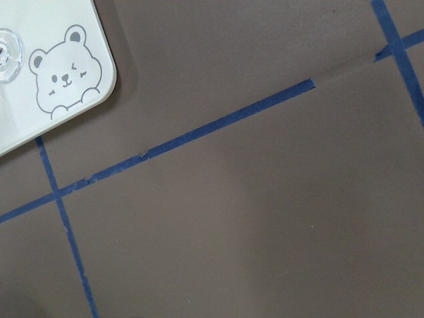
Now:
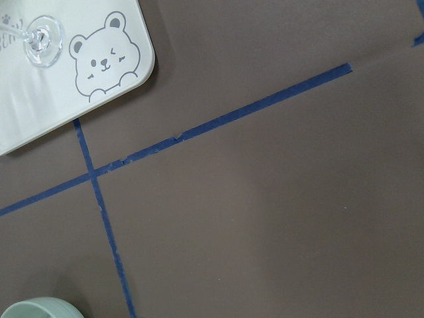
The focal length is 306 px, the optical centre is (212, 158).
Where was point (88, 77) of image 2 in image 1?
[49, 93]
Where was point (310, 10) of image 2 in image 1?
[272, 25]
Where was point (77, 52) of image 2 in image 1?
[37, 66]
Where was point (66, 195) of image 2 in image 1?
[30, 216]
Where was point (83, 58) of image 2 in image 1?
[44, 73]
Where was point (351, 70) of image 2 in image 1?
[314, 86]
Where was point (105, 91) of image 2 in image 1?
[67, 108]
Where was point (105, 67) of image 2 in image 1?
[66, 83]
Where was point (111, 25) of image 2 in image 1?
[71, 39]
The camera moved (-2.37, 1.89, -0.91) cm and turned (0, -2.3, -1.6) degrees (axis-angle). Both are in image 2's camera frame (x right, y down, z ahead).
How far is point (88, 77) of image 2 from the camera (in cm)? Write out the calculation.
Match in image 1: (49, 93)
Lens distortion: small
With the camera's turn undone = (49, 93) rotated by (0, 2.3, 1.6) degrees = (66, 90)
Parallax in x = 66 - 88 = -22 px
Pixels from centre = 66 - 212 = -146 px
Depth = (focal length * move right - pixels from centre * move ahead) / parallax = (306 * (-2.37) - (-146) * (-0.91)) / (-22) = (-725.22 - 132.86) / (-22) = -858.08 / (-22) = 39.0 cm
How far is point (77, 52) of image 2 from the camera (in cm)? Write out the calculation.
Match in image 1: (37, 66)
Lens distortion: small
With the camera's turn undone = (37, 66) rotated by (0, 2.3, 1.6) degrees = (55, 63)
Parallax in x = 55 - 77 = -22 px
Pixels from centre = 55 - 212 = -157 px
Depth = (focal length * move right - pixels from centre * move ahead) / parallax = (306 * (-2.37) - (-157) * (-0.91)) / (-22) = (-725.22 - 142.87) / (-22) = -868.09 / (-22) = 39.5 cm
